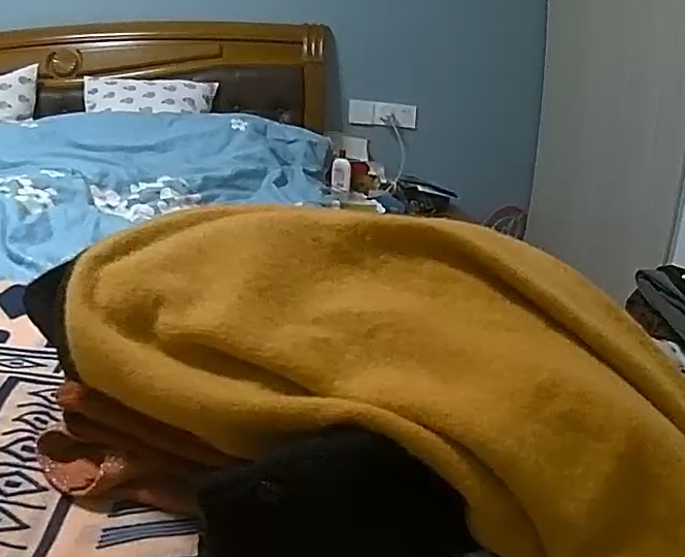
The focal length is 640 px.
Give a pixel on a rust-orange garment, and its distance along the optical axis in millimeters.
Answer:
[117, 457], 342 millimeters

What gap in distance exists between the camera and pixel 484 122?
2.367m

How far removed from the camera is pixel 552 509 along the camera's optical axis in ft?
0.972

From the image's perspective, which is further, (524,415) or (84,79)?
(84,79)

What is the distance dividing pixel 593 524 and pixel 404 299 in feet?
0.533

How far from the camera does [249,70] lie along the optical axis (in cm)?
213.0

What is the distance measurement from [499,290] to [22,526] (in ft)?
1.033

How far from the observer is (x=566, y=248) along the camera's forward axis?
7.841 ft

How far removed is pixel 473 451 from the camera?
0.301m

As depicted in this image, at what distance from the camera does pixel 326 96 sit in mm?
2256

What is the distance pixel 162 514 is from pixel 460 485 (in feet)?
0.551

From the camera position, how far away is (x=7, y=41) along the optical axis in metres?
1.985

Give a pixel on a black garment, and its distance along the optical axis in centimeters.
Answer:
(323, 498), 29.3 centimeters

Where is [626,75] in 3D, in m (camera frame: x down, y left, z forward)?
(-0.709, -1.006, 1.949)

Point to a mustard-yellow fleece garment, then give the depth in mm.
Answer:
(406,354), 333 mm

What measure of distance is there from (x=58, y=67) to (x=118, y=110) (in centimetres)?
42.4

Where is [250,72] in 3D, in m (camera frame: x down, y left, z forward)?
(-0.725, 0.287, 2.132)

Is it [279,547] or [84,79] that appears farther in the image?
[84,79]

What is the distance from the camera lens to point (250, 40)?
83.64 inches

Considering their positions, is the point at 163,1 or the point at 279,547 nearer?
the point at 279,547
